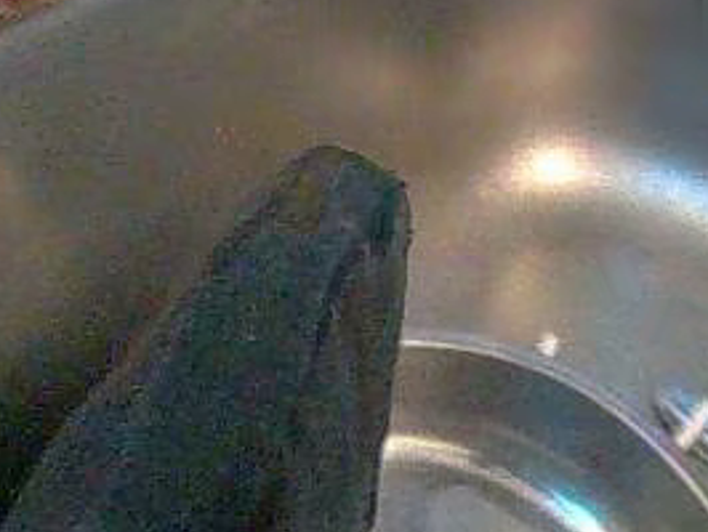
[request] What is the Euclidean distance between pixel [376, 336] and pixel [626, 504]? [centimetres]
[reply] 18.7 centimeters
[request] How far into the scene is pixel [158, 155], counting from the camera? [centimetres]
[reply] 23.9 centimeters
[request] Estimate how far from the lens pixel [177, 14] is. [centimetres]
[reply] 22.6 centimeters
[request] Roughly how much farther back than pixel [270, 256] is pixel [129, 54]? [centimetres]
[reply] 14.2 centimeters
